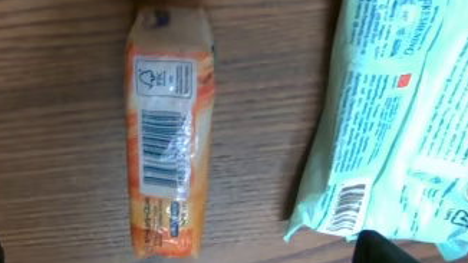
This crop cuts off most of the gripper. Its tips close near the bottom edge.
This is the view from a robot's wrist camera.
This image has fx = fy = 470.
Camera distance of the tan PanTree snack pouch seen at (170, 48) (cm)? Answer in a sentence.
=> The camera is 13 cm from the tan PanTree snack pouch.
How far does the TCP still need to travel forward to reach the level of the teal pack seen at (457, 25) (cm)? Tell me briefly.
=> Around 8 cm forward.
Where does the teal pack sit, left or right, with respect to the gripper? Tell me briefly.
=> Right, judging by the image.
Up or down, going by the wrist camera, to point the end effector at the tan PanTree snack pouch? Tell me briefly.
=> Needs to go up.
